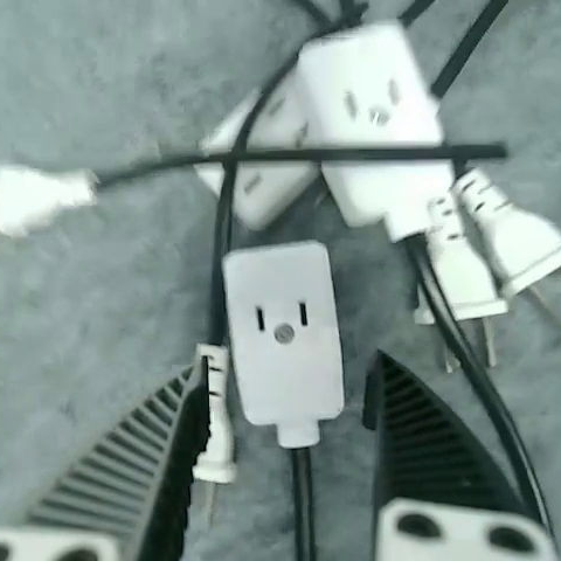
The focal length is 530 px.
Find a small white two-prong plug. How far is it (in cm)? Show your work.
Location: (526, 246)
Endpoints: (500, 282), (544, 219)
Size in pixels = √((544 − 500)² + (282 − 219)²) = 77 px
Actual size ≈ 2.3 cm
Depth = focal length × actual size / size in pixels = 530 × 2.3 / 77 = 15.8 cm
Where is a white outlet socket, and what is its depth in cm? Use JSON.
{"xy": [267, 187], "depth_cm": 16.4}
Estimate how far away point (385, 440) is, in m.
0.09
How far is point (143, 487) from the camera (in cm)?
8.4
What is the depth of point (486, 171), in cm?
17.4
